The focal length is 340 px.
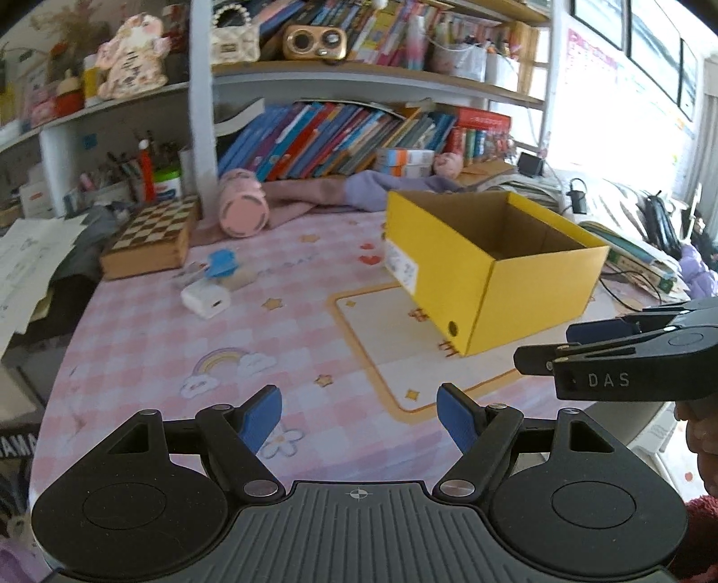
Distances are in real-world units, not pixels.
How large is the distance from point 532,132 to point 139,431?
3.925 ft

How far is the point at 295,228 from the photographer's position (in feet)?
2.006

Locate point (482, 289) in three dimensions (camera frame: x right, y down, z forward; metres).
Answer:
(0.113, -0.020, 0.300)

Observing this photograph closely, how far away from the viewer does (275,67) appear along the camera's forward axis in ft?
1.763

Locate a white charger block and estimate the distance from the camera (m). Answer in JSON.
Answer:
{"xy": [205, 302], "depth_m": 0.373}

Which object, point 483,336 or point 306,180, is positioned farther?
point 306,180

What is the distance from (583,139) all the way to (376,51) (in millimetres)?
1224

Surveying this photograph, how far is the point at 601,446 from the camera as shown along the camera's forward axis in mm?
67

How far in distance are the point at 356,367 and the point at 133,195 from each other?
0.783 m

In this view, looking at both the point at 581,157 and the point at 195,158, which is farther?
the point at 581,157

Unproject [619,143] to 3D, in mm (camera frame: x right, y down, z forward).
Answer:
(1445, -939, 1289)

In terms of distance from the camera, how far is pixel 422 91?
34.67 inches

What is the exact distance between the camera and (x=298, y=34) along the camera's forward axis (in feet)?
1.679

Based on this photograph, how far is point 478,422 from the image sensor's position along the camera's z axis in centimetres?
9.9

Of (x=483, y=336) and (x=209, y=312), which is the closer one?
(x=483, y=336)

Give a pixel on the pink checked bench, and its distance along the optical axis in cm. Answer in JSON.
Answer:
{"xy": [287, 354], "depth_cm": 34.3}

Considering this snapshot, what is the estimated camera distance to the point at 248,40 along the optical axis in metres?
0.482

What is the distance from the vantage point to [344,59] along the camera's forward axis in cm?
62.5

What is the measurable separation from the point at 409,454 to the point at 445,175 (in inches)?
29.14
